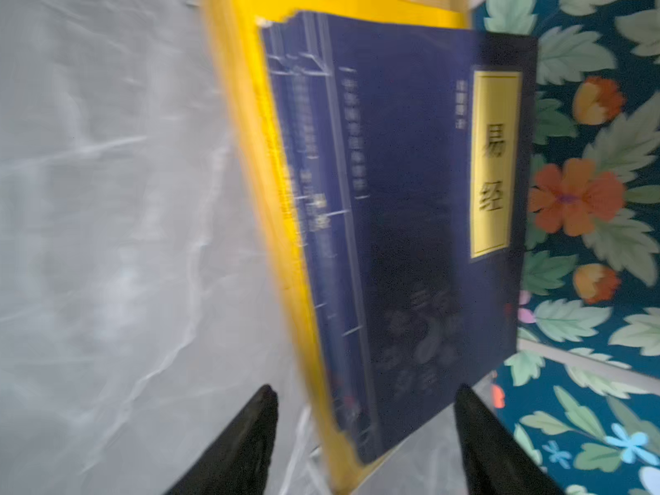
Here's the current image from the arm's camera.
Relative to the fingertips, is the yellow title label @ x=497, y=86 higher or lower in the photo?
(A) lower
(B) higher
B
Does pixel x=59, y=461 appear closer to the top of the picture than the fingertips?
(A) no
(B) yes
A
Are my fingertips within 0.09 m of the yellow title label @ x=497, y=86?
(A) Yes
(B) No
B
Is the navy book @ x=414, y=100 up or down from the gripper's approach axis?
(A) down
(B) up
B
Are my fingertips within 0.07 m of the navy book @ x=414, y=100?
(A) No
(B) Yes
A
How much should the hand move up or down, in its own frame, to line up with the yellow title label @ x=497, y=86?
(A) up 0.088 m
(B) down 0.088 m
A
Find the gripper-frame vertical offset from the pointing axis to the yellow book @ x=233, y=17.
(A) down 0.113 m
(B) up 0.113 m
B
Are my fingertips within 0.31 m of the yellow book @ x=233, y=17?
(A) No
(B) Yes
B
